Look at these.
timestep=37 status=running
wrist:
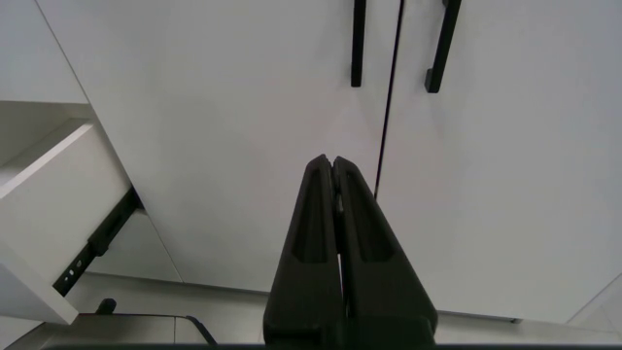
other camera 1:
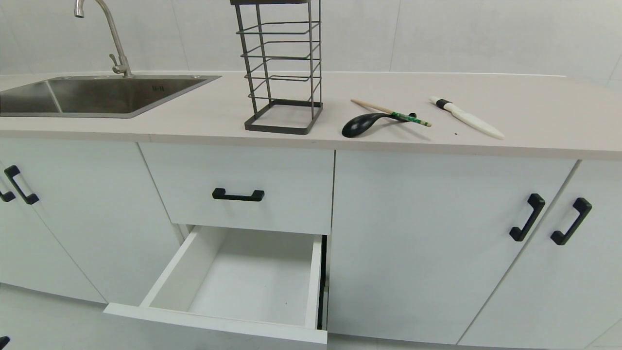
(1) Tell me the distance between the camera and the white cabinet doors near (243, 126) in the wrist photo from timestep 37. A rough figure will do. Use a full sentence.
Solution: The white cabinet doors near (243, 126) in the wrist photo from timestep 37 is at a depth of 41 cm.
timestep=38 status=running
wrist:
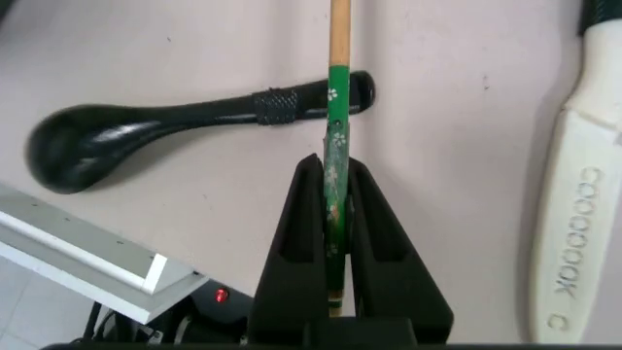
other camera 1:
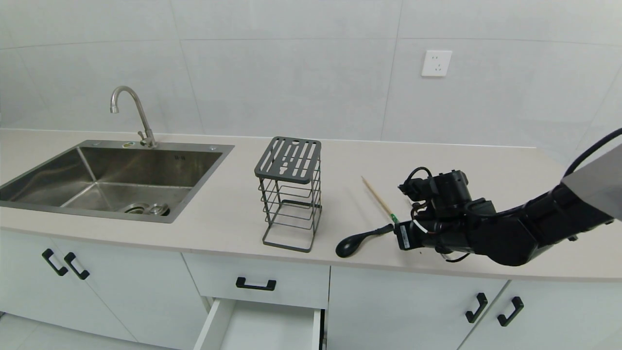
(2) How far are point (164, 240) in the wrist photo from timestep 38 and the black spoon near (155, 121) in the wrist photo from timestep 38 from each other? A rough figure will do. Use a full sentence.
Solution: A straight line from point (164, 240) in the wrist photo from timestep 38 to the black spoon near (155, 121) in the wrist photo from timestep 38 would be 6 cm long.
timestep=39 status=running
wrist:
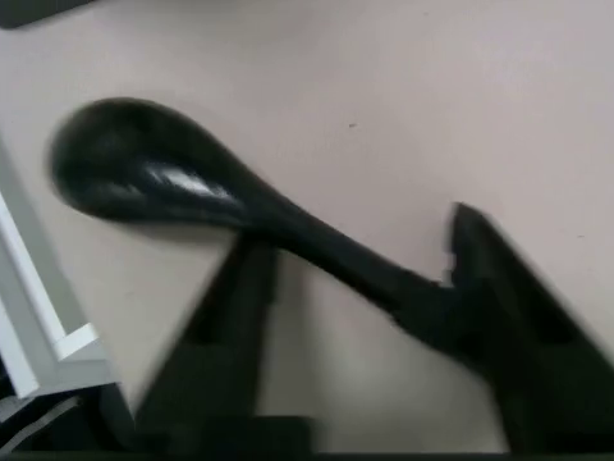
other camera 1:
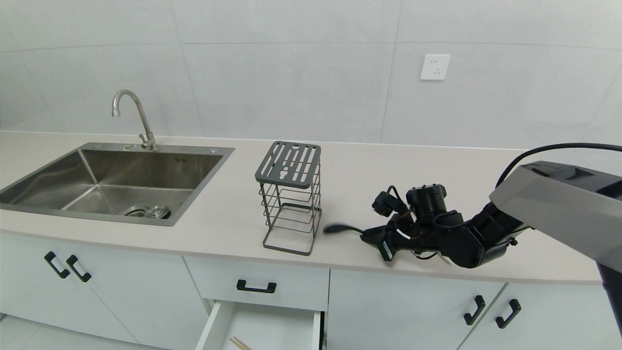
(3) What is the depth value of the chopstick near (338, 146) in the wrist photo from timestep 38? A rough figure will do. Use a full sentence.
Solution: The z-distance from the camera to the chopstick near (338, 146) in the wrist photo from timestep 38 is 11 cm.
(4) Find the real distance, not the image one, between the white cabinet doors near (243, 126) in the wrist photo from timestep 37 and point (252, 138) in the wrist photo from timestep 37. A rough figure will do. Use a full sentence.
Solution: The real-world distance between the white cabinet doors near (243, 126) in the wrist photo from timestep 37 and point (252, 138) in the wrist photo from timestep 37 is approximately 2 cm.
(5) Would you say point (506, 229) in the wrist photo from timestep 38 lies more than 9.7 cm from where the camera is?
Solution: yes
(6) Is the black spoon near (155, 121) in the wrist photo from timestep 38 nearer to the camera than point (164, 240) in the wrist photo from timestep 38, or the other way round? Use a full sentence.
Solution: Between the black spoon near (155, 121) in the wrist photo from timestep 38 and point (164, 240) in the wrist photo from timestep 38, the nearer to the camera turns out to be the black spoon near (155, 121) in the wrist photo from timestep 38.
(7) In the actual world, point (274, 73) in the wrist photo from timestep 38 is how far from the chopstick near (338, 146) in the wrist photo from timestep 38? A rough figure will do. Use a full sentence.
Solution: The actual distance between point (274, 73) in the wrist photo from timestep 38 and the chopstick near (338, 146) in the wrist photo from timestep 38 is close to 7 cm.
